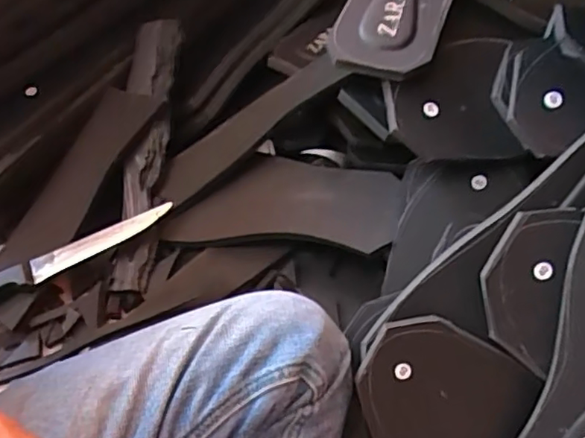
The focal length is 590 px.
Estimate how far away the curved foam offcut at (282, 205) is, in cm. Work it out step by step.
Opposite edges: (165, 221), (395, 232)
True span ≈ 20.4 cm
Span in the image = sqrt((395 - 165)^2 + (232 - 221)^2) = 230 px
Depth = focal length * true span / span in the image = 590 * 20.4 / 230 = 52.3 cm
